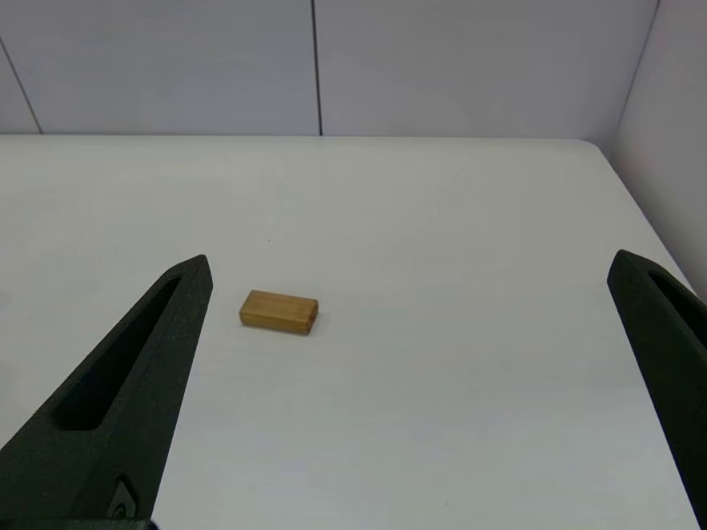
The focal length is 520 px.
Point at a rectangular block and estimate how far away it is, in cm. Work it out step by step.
Position in the image: (272, 311)
Endpoints: (242, 306), (315, 317)
Size in the image = √((315 − 242)² + (317 − 306)²) = 74 px
Physical size ≈ 6.1 cm
Depth = focal length × physical size ÷ size in the image = 520 × 6.1 ÷ 74 = 42.9 cm
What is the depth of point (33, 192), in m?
0.60
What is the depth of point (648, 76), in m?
0.59
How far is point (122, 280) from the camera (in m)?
0.47
